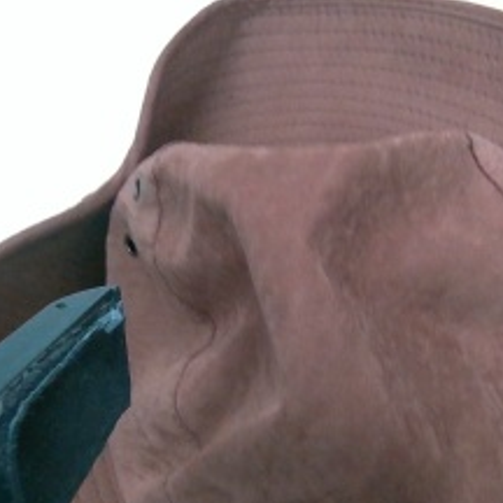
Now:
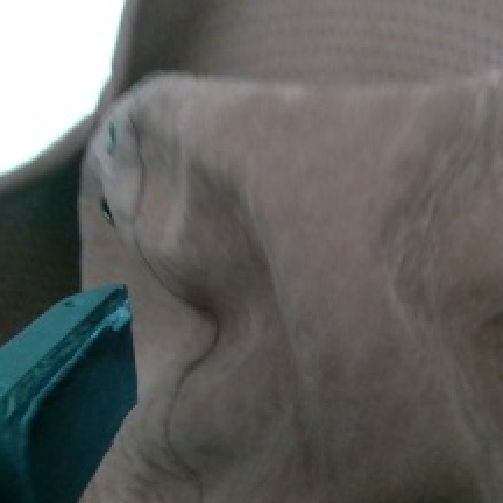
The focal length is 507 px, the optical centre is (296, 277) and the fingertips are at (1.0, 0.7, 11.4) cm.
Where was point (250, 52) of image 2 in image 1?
[241, 126]
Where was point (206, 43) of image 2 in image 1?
[205, 120]
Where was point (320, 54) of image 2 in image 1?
[297, 127]
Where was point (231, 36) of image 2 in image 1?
[226, 114]
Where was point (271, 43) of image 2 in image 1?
[257, 119]
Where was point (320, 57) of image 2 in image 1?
[297, 128]
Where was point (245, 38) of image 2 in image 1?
[237, 115]
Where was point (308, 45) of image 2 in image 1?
[287, 120]
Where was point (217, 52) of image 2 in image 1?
[215, 126]
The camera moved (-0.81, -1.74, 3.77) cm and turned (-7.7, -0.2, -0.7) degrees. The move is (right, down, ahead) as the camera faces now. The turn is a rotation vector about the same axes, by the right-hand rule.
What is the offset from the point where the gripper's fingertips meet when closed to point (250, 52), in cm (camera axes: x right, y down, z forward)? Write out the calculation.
Same point in image 1: (241, 126)
Lens distortion: small
Corrected for the turn = (241, 126) rotated by (7.7, 0.2, 0.7) degrees = (242, 48)
Parallax in x = 242 - 250 = -8 px, too small to triangulate
Depth by eye ≈ 18.1 cm
Right of the camera = (x - centre x) · depth / focal length = (250 - 296) · 18.1 / 507 = -1.6 cm
Down from the camera = (y - centre y) · depth / focal length = (52 - 277) · 18.1 / 507 = -8.0 cm
Offset = (right, down, depth) - fingertips = (-1.6, -8.0, 18.1) - (1.0, 0.7, 11.4) = (-2.6, -8.7, 6.7) cm
Between the fingers? no
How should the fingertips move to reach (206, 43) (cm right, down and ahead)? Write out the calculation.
Same point in image 1: (205, 120)
Lens distortion: small
Corrected for the turn = (205, 120) rotated by (7.7, 0.2, 0.7) degrees = (204, 41)
Parallax in x = 204 - 206 = -2 px, too small to triangulate
Depth by eye ≈ 18.1 cm
Right of the camera = (x - centre x) · depth / focal length = (206 - 296) · 18.1 / 507 = -3.2 cm
Down from the camera = (y - centre y) · depth / focal length = (43 - 277) · 18.1 / 507 = -8.4 cm
Offset = (right, down, depth) - fingertips = (-3.2, -8.4, 18.1) - (1.0, 0.7, 11.4) = (-4.2, -9.1, 6.7) cm
Between the fingers? no
